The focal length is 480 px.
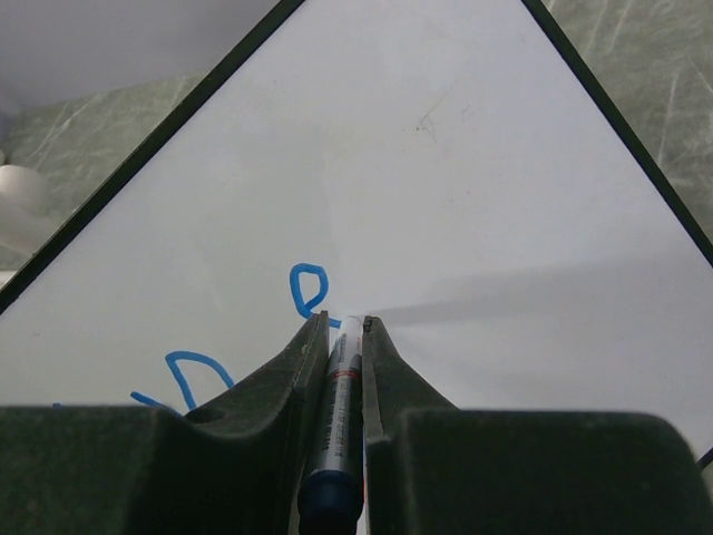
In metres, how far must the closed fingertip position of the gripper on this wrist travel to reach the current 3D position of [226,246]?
0.062

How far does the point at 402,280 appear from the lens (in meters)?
0.195

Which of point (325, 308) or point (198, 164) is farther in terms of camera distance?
point (325, 308)

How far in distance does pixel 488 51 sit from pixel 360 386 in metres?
0.136

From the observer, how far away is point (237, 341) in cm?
19.2

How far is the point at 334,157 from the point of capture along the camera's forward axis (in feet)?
0.589

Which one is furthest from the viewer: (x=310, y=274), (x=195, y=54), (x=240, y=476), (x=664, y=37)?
(x=195, y=54)

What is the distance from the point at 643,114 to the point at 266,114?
1.011ft

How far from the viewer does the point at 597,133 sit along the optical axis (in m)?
0.189

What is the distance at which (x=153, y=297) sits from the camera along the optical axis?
0.600 feet

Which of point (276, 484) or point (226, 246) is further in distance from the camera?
point (226, 246)

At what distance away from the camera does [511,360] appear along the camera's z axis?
210 millimetres

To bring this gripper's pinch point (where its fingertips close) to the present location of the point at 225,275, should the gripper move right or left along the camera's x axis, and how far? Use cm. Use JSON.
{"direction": "left", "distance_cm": 4.7}

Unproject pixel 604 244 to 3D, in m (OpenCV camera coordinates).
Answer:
(0.105, -0.010, 0.203)

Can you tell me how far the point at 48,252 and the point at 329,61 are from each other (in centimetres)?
12.1

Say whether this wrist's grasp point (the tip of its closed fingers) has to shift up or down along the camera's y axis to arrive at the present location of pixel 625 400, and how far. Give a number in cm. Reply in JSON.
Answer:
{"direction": "down", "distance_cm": 4.6}

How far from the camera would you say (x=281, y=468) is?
0.066 meters

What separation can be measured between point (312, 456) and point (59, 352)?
14.7 cm

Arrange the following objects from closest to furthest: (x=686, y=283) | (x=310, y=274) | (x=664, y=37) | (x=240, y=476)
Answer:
(x=240, y=476), (x=310, y=274), (x=686, y=283), (x=664, y=37)

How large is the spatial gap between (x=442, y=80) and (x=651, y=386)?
176mm

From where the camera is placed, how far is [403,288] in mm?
196

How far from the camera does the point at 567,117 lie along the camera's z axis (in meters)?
0.186

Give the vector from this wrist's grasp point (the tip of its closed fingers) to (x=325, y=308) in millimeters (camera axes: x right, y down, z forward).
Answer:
(-9, -2, 45)

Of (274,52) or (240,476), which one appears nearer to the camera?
(240,476)

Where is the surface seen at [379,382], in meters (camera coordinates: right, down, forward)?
(0.004, 0.022, 0.093)

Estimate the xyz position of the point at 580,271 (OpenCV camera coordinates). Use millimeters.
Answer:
(96, 2, 205)

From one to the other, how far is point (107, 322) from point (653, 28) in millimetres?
431
